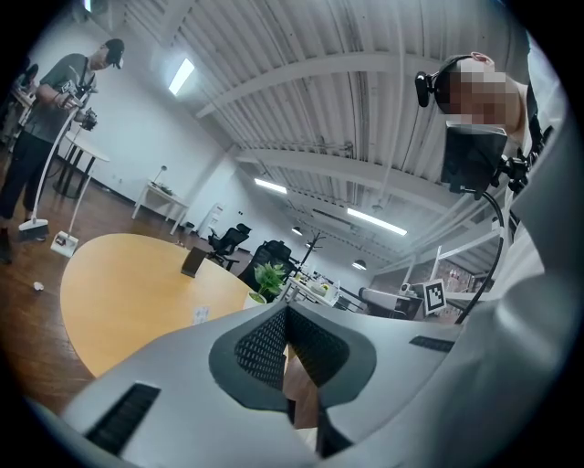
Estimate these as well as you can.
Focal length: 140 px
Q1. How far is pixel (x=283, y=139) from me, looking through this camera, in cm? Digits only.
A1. 263.8

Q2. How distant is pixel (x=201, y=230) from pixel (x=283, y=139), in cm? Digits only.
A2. 349.1

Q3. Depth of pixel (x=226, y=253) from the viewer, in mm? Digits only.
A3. 2737

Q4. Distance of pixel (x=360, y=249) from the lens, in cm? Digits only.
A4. 522.5

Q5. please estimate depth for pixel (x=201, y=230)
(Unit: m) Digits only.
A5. 3.882

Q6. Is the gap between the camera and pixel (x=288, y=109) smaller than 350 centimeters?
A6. yes

